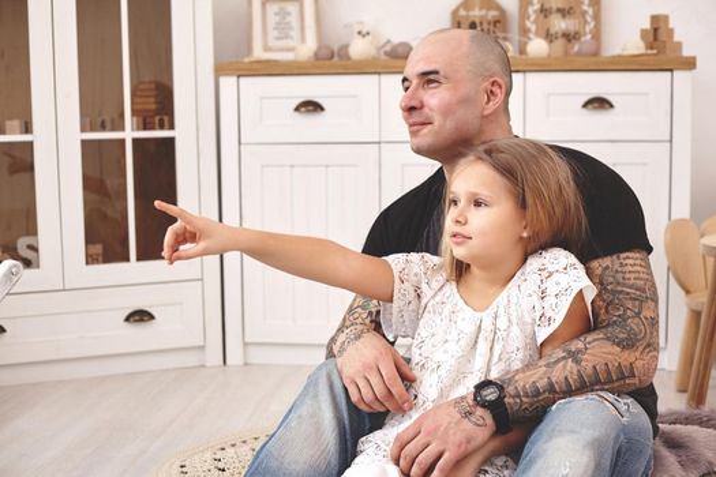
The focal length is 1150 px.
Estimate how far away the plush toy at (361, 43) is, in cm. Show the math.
Edge pixels: (362, 22), (362, 60)
Actual span ≈ 12.5 cm
Span in pixels = 60 - 22 = 38 px
Depth = focal length · actual span / span in pixels = 1150 · 12.5 / 38 = 378.3 cm
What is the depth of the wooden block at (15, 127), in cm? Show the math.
Edge pixels: (4, 127), (30, 126)
Actual span ≈ 7.9 cm
Span in pixels = √((30 - 4)² + (127 - 126)²) = 26 px
Depth = focal length · actual span / span in pixels = 1150 · 7.9 / 26 = 349.4 cm
